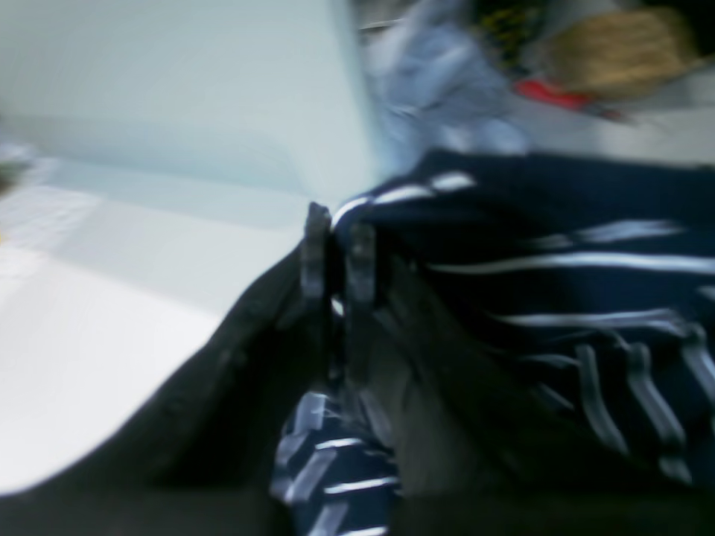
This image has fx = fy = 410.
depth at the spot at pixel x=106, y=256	0.52 m
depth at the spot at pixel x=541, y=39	0.48 m
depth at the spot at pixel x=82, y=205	0.60 m
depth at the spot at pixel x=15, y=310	0.52 m
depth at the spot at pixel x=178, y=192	0.54 m
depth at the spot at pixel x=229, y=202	0.50 m
